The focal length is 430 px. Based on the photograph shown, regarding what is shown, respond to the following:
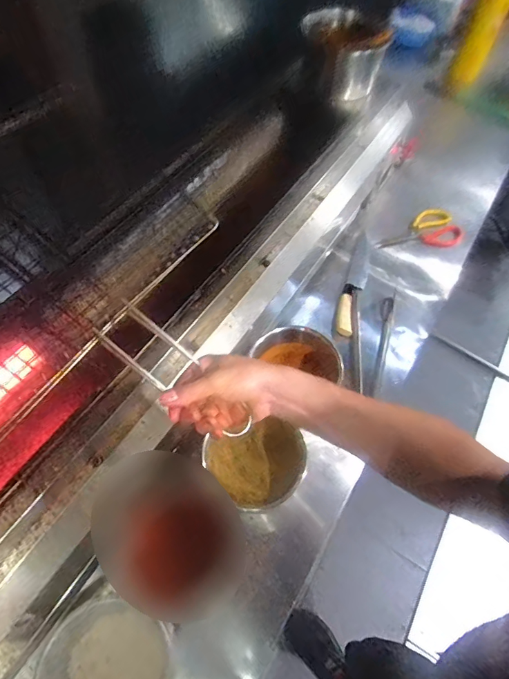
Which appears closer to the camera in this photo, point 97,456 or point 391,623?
point 97,456

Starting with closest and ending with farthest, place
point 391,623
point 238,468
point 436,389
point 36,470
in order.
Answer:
point 36,470, point 238,468, point 391,623, point 436,389

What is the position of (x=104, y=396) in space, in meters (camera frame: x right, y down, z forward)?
(-0.194, 0.074, 0.566)

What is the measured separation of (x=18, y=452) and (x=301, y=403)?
524mm

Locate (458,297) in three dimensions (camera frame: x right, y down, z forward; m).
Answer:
(0.725, -0.150, 1.515)

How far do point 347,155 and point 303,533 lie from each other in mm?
1011

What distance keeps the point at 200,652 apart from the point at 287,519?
0.38m

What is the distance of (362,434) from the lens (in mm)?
436

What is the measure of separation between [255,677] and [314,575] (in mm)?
275

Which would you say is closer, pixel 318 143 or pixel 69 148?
pixel 69 148

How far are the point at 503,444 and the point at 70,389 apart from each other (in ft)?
5.02

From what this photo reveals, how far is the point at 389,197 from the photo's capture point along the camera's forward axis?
1328 mm

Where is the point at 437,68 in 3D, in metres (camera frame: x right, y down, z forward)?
(0.642, -0.952, 1.471)

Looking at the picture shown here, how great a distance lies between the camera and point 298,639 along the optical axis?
114.1 centimetres

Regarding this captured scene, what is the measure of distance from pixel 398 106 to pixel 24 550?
3.626ft

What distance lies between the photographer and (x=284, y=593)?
3.851ft

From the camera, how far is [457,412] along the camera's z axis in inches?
61.11

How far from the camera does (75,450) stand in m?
0.53

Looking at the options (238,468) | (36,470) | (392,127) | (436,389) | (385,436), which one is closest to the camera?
(385,436)

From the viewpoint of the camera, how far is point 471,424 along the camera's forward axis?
1.53 metres

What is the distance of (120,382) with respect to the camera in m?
0.58

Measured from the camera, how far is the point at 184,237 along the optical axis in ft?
1.72

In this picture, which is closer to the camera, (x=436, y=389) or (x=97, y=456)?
(x=97, y=456)
